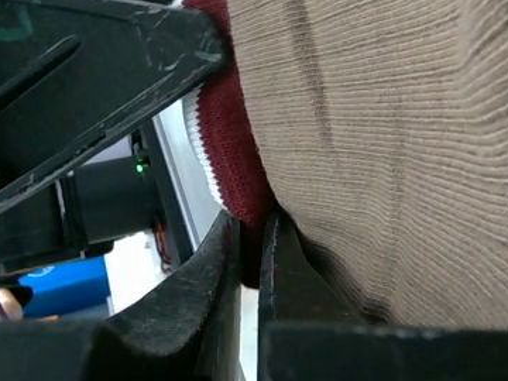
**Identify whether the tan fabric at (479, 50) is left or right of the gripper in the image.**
Confirmed: right.

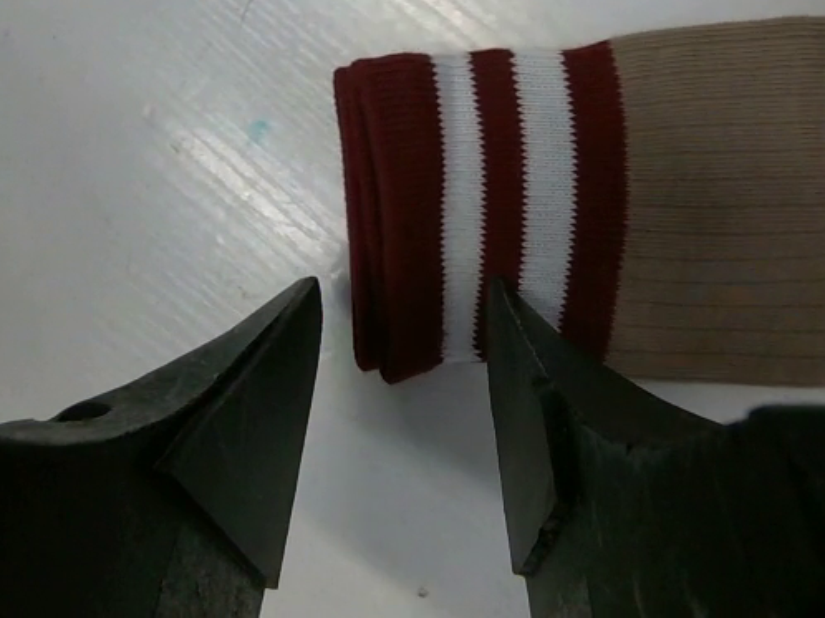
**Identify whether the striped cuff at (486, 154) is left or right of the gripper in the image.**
Confirmed: right.

